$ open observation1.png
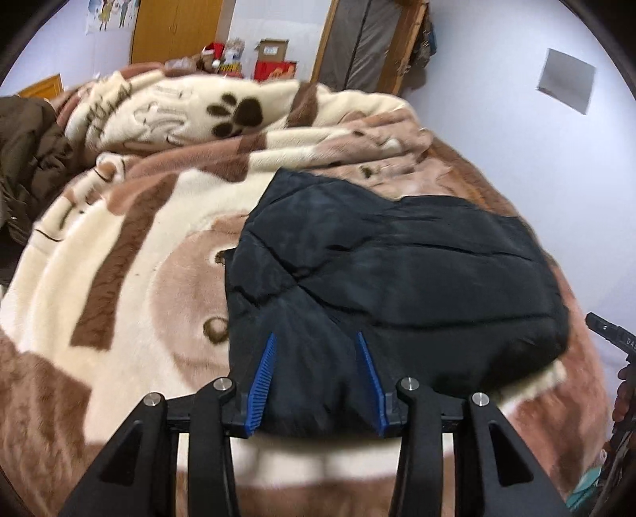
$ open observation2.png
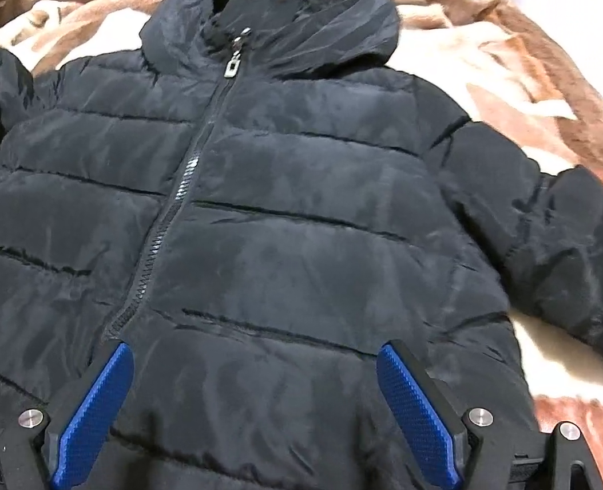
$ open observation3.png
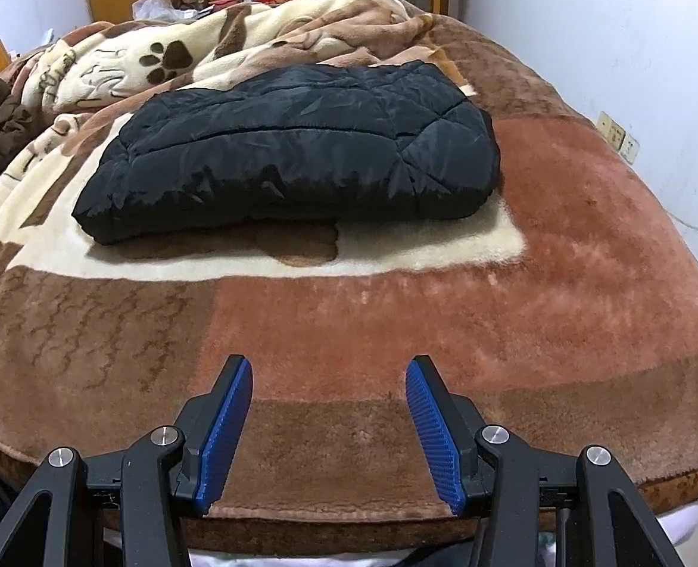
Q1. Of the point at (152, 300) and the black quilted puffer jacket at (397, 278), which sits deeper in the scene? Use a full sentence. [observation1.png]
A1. Of the two, the point at (152, 300) and the black quilted puffer jacket at (397, 278), the farther is the point at (152, 300).

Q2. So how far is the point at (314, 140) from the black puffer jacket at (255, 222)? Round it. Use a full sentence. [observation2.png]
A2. The actual distance between the point at (314, 140) and the black puffer jacket at (255, 222) is close to 9 cm.

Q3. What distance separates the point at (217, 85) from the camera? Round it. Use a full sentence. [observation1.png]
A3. The point at (217, 85) sits 40 cm from the camera.

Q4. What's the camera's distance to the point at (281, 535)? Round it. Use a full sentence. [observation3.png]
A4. The point at (281, 535) lies at roughly 20 cm from the camera.

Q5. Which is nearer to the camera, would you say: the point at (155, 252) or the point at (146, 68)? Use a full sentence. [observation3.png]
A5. The point at (155, 252) and the point at (146, 68) differ in depth, and the closer of them is the point at (155, 252).

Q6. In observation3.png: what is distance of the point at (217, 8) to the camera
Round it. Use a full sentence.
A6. By my estimate, the point at (217, 8) is 182 cm from the camera.

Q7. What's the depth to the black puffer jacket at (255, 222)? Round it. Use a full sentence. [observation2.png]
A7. From the lens, the black puffer jacket at (255, 222) is about 22 cm away.

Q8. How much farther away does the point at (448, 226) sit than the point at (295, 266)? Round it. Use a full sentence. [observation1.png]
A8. The depth of the point at (448, 226) exceeds that of the point at (295, 266) by 4 cm.

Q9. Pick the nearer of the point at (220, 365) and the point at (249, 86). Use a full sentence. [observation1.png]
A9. From the camera's viewpoint, the closer of the point at (220, 365) and the point at (249, 86) is the point at (220, 365).

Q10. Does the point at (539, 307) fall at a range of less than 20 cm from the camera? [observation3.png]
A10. no

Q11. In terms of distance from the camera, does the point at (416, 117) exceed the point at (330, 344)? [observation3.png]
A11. yes

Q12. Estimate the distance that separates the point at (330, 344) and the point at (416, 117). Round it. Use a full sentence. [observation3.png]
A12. Going straight from the point at (330, 344) to the point at (416, 117) covers 26 cm.

